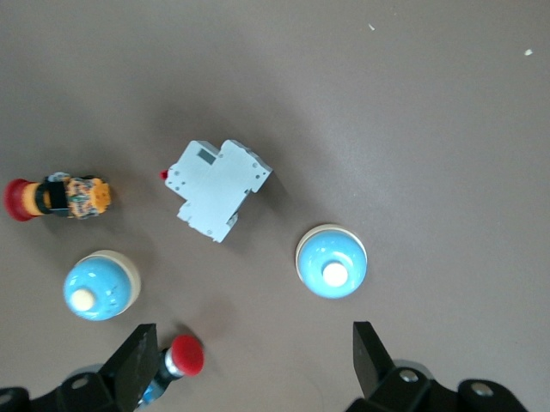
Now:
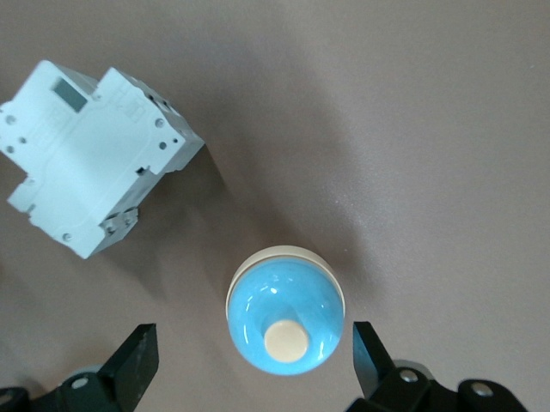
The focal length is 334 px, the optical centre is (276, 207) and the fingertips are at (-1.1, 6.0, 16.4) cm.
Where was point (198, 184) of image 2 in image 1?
[270, 193]
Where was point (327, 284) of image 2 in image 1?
[354, 243]
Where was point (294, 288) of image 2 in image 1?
[335, 247]
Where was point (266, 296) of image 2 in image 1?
[321, 252]
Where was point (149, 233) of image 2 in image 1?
[245, 225]
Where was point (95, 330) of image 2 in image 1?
[216, 288]
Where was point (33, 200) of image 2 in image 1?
[190, 214]
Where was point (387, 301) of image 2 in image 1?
[392, 251]
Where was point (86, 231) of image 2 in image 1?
[219, 227]
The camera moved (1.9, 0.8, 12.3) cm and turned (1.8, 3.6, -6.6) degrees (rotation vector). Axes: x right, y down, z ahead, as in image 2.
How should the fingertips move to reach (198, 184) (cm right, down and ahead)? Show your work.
In image 1: (270, 193)
Lens distortion: small
Corrected for the turn = (270, 193) rotated by (-1.8, -3.6, 6.6) degrees = (250, 202)
Parallax in x = 250 − 198 = 52 px
Pixels from centre = 250 − 276 = -26 px
Depth = (focal length × move right − pixels from centre × move ahead) / parallax = (334 × 1.9 − (-26) × 12.3) / 52 = (634.6 − (-319.8)) / 52 = 954.4 / 52 = 18.4 cm
Right of the camera = (x − centre x) × depth / focal length = (198 − 276) × 18.4 / 334 = -4.3 cm
Down from the camera = (y − centre y) × depth / focal length = (184 − 207) × 18.4 / 334 = -1.3 cm
From the fingertips = (right, down, depth) − fingertips = (-4.3, -1.3, 18.4) − (-1.1, 6.0, 16.4) = (-3.2, -7.3, 2.0) cm
Between the fingers? no
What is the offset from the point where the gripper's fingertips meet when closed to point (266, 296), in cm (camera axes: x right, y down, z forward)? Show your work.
In image 1: (321, 252)
Lens distortion: small
Corrected for the turn = (321, 252) rotated by (-1.8, -3.6, 6.6) degrees = (294, 266)
Parallax in y = 266 − 296 = -30 px
Pixels from centre = 266 − 207 = 59 px
Depth = (focal length × move down − pixels from centre × move ahead) / parallax = (334 × 0.8 − 59 × 12.3) / (-30) = (267.2 − 725.7) / (-30) = -458.5 / (-30) = 15.3 cm
Right of the camera = (x − centre x) × depth / focal length = (266 − 276) × 15.3 / 334 = -0.5 cm
Down from the camera = (y − centre y) × depth / focal length = (296 − 207) × 15.3 / 334 = 4.1 cm
From the fingertips = (right, down, depth) − fingertips = (-0.5, 4.1, 15.3) − (-1.1, 6.0, 16.4) = (0.6, -1.9, -1.1) cm
Between the fingers? no
